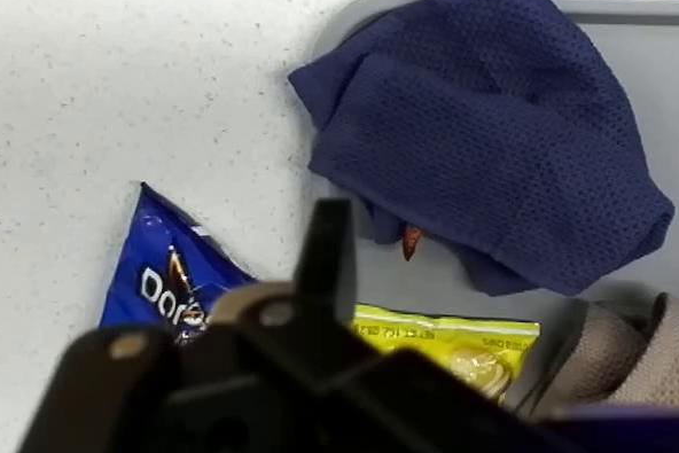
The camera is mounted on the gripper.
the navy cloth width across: 17 cm
